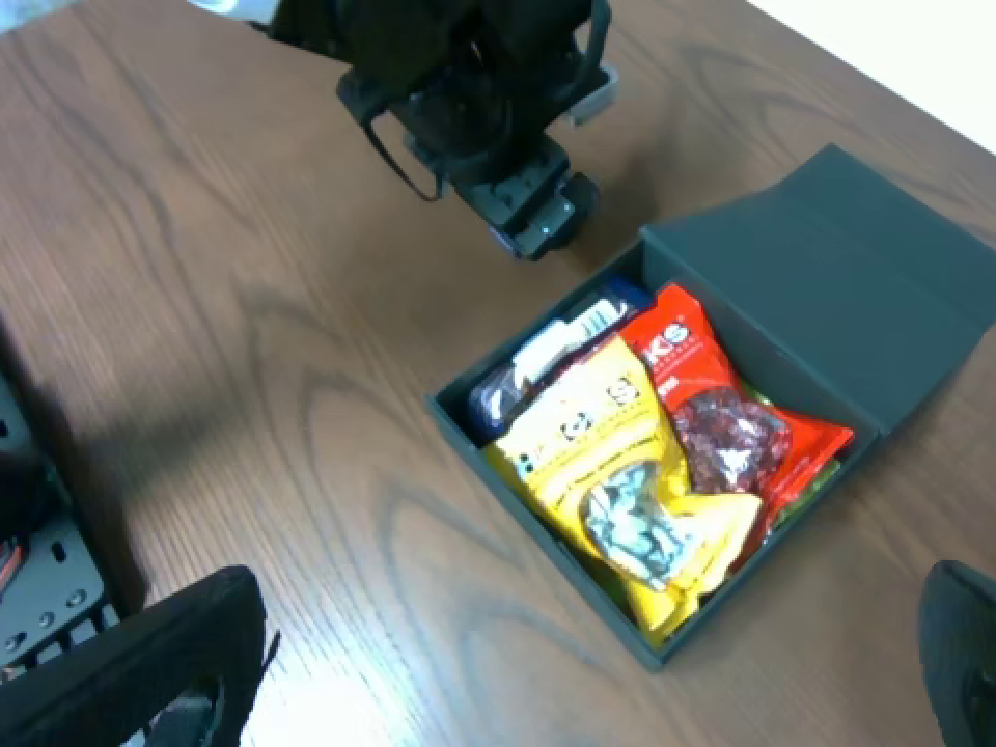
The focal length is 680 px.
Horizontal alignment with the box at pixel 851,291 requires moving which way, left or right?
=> right
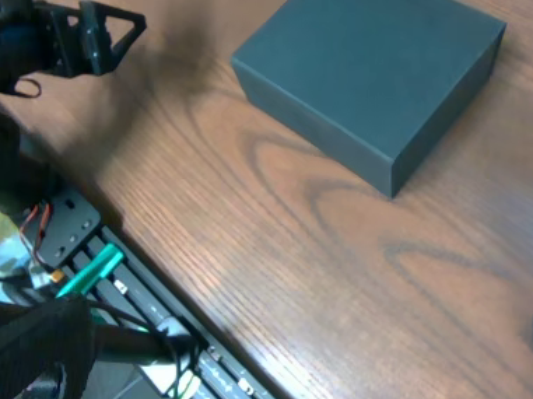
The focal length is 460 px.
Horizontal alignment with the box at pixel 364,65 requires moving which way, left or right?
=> right
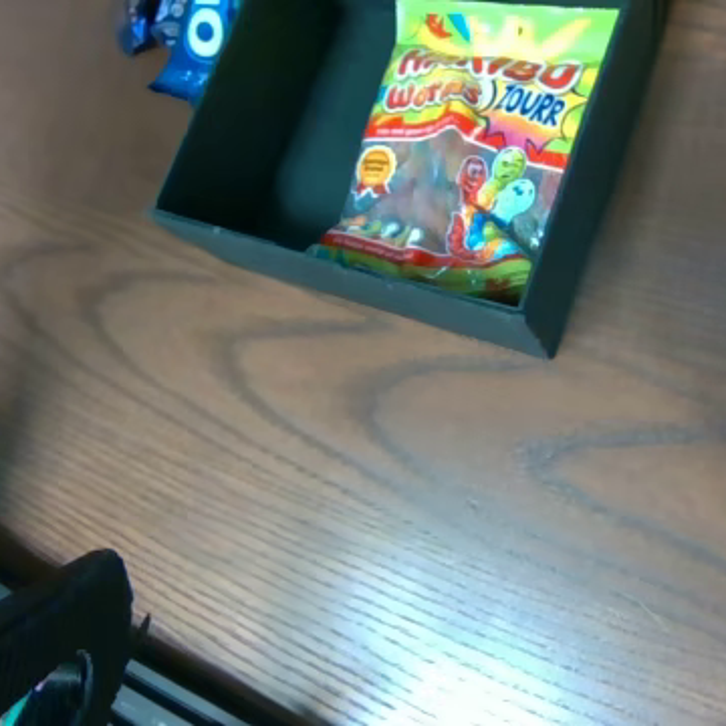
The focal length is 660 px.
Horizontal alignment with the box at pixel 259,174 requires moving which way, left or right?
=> left
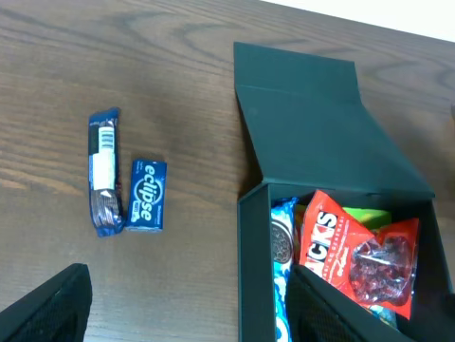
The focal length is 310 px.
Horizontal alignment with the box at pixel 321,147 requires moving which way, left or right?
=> right
